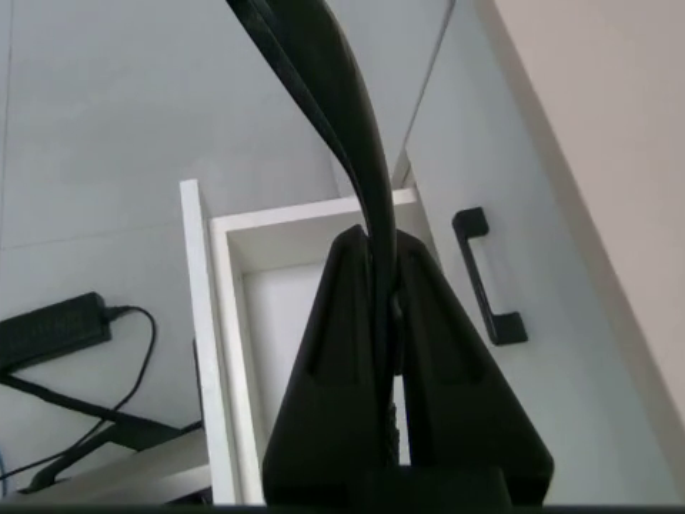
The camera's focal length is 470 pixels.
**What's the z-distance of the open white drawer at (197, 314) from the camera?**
approximately 41.7 centimetres

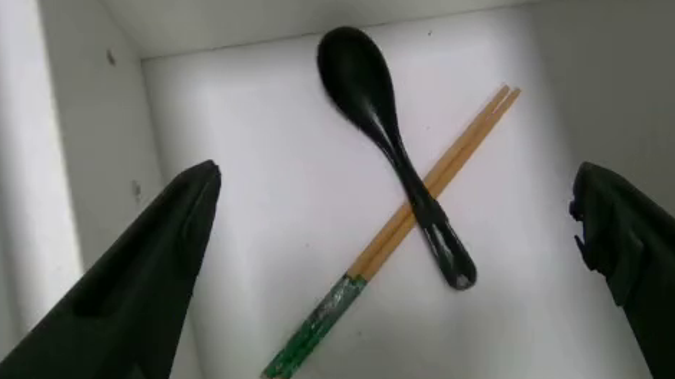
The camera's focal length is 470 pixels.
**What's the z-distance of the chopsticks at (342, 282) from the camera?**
approximately 27.0 centimetres

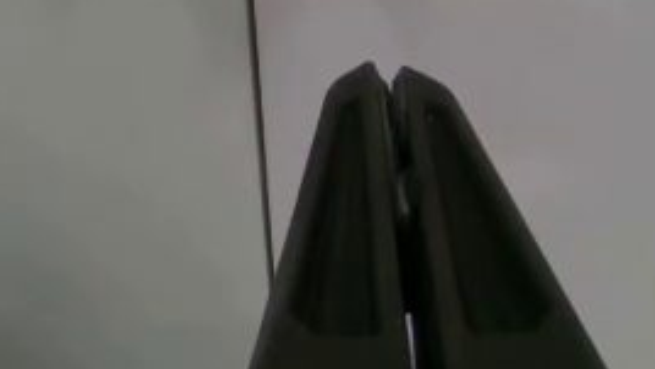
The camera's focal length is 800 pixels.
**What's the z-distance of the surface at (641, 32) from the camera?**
approximately 28.6 centimetres

